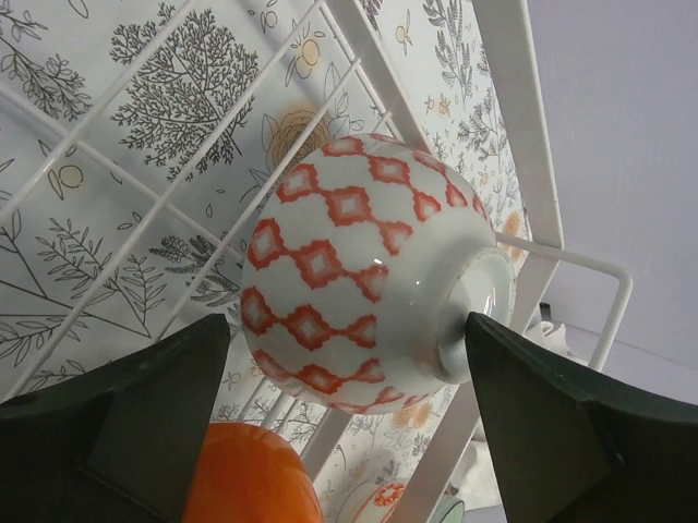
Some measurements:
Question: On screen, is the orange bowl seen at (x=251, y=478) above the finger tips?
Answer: No.

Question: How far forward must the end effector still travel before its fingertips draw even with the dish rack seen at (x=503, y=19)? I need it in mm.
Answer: About 39 millimetres.

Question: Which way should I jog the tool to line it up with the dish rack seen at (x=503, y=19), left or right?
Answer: Hmm, right.

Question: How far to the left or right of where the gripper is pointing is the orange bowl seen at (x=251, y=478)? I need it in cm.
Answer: 3.1 centimetres to the left, roughly.

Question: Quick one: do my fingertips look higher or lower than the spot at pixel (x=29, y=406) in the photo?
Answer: In the photo, the fingertips appear higher than the spot at pixel (x=29, y=406).

